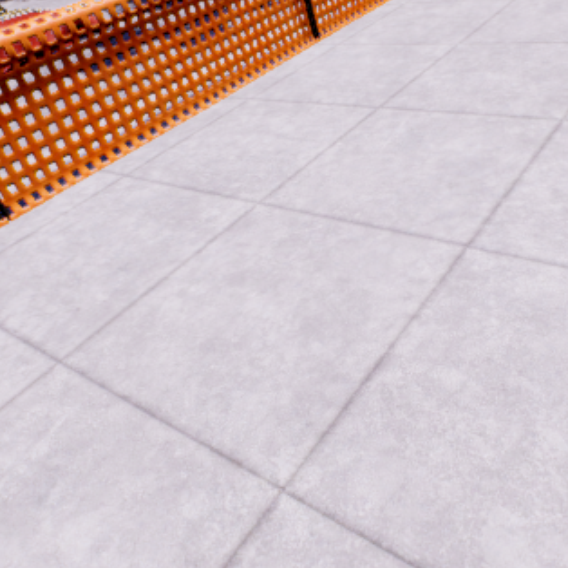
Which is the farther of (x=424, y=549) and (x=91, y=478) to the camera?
(x=91, y=478)

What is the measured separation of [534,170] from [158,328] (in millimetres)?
1914

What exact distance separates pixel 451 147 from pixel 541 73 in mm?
1112

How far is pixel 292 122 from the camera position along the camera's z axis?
13.1 ft

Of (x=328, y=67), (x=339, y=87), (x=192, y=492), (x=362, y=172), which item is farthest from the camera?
(x=328, y=67)

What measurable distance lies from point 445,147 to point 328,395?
178cm

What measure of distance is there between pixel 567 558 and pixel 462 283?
42.3 inches

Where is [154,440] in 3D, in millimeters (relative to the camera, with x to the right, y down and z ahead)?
(-416, 512, 2089)

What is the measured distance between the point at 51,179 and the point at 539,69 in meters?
3.37

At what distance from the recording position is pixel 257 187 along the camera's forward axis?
11.0 feet

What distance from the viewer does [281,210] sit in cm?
307

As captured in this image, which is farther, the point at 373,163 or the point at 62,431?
the point at 373,163

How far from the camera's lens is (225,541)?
1.72 m

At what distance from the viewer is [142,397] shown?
227cm

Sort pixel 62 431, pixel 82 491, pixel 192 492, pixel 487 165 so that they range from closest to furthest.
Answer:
pixel 192 492, pixel 82 491, pixel 62 431, pixel 487 165

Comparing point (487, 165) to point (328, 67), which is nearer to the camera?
point (487, 165)

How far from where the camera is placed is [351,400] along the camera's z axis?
1.96 metres

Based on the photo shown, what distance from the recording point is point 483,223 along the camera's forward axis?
249 centimetres

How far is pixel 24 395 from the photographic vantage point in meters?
2.48

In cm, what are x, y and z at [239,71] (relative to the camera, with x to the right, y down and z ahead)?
(-36, -184, 490)

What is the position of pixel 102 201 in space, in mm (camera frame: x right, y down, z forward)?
(-1107, -537, 3762)

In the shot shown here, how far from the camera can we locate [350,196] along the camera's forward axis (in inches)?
118

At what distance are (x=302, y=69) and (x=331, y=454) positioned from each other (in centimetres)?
389
